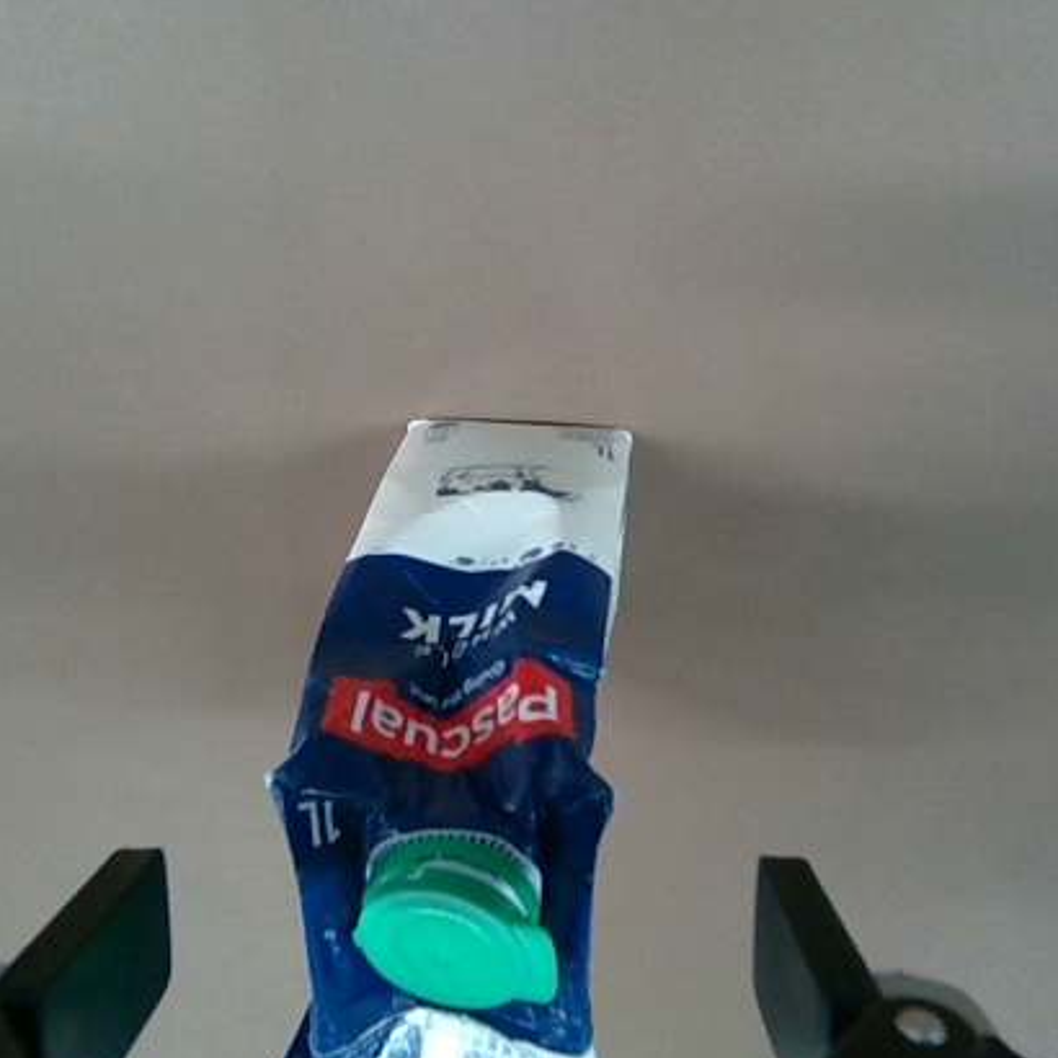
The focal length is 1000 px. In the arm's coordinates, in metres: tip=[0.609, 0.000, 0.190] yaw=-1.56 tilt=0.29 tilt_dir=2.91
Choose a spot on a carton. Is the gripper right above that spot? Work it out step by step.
Carton: pixel (468, 695)
Spot straight below the gripper: (472, 881)
Offset right in the picture ≈ -0.005 m
Offset up in the picture ≈ 0.011 m
Picture right, in the arm's axes = (cos(yaw), sin(yaw)) = (cos(-1.56), sin(-1.56)) = (0.011, -1.000)
Picture up, in the arm's axes = (-sin(yaw), cos(yaw)) = (1.000, 0.011)
Move = offset right × picture right + offset up × picture up = -0.005 × (0.011, -1.000) + 0.011 × (1.000, 0.011) = (0.011, 0.005) m
Target = tip + move = (0.609, 0.000) + (0.011, 0.005) = (0.620, 0.005) m
Distance to move = √(0.011² + 0.005²) = 0.012 m
Lined up (within 0.02 m)? 0.012 < 0.02, so yes
